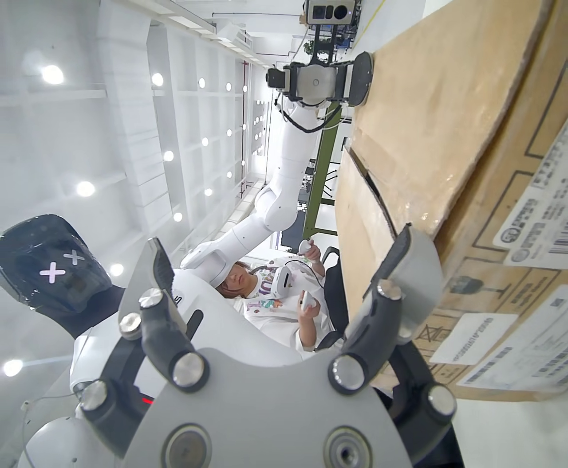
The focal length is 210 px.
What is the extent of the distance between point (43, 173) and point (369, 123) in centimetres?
420.3

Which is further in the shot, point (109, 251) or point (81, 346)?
point (109, 251)

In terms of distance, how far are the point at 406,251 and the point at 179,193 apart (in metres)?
5.584

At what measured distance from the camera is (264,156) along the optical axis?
702.2cm

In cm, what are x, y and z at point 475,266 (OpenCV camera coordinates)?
(8.3, 1.7, 8.1)

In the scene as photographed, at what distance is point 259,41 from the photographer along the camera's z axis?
5.618m

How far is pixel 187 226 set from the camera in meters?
5.427

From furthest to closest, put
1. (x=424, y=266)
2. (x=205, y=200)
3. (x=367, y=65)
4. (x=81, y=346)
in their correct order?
(x=205, y=200) > (x=81, y=346) > (x=367, y=65) > (x=424, y=266)

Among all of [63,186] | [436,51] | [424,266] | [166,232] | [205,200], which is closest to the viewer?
[424,266]

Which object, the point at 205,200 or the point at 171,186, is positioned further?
the point at 205,200

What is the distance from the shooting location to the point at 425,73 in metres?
0.112

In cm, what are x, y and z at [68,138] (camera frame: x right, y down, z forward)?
(-305.5, -129.2, 295.3)

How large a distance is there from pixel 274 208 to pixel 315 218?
24.72 inches

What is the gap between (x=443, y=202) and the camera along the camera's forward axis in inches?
3.17

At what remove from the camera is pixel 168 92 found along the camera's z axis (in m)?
4.262

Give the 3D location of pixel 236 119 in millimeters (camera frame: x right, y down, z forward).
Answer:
(-1214, -3332, 6610)

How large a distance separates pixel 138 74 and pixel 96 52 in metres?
0.655

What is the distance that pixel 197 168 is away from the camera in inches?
213.30

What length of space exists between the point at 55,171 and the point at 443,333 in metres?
4.334

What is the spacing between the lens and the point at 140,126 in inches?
150.76

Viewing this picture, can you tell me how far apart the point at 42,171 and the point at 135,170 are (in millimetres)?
1328

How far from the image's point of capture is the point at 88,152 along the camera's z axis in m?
3.241

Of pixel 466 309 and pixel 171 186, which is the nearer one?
pixel 466 309
